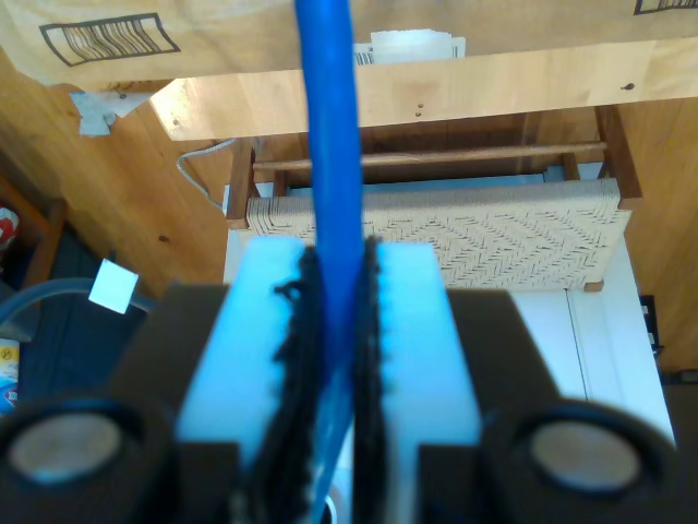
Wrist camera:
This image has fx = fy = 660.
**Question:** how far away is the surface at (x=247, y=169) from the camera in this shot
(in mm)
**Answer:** 1511

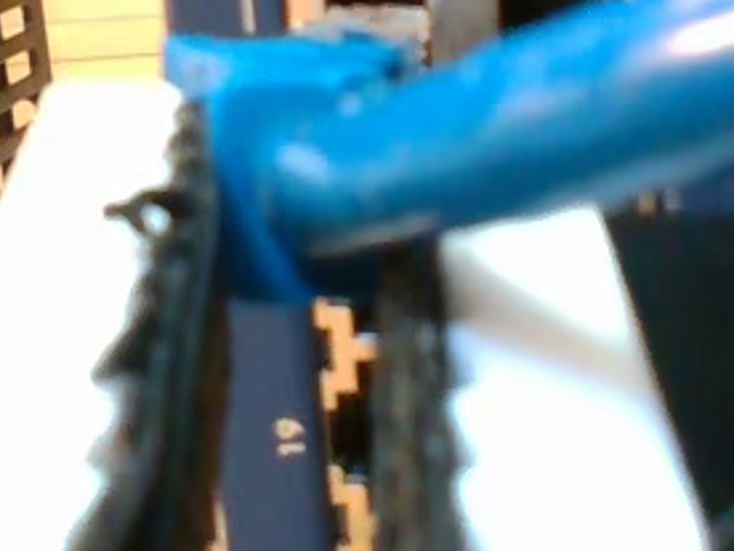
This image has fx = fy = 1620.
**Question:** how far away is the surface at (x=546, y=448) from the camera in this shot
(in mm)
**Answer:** 73

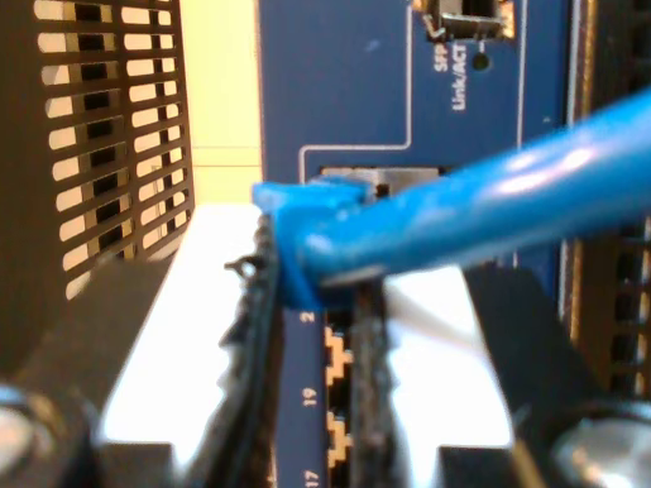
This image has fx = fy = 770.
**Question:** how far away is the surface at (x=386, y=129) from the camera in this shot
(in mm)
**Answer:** 114

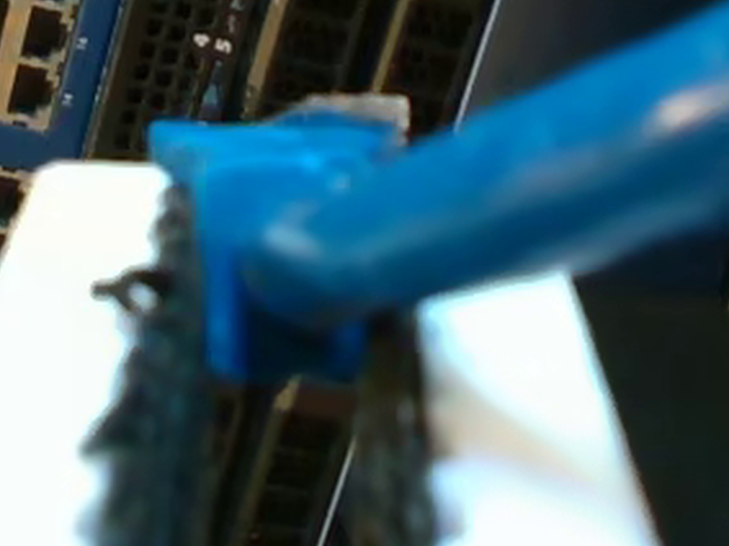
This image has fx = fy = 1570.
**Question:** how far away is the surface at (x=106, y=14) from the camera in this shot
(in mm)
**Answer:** 366

